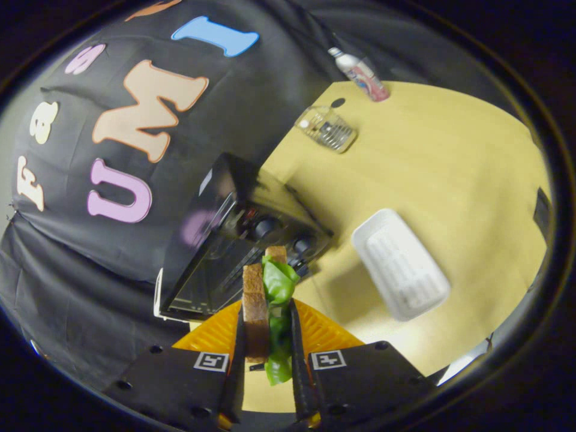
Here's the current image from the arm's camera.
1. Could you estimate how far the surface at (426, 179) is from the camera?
about 252 mm
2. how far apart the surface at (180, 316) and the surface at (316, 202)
about 383 mm
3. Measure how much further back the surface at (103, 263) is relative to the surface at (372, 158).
about 325 mm
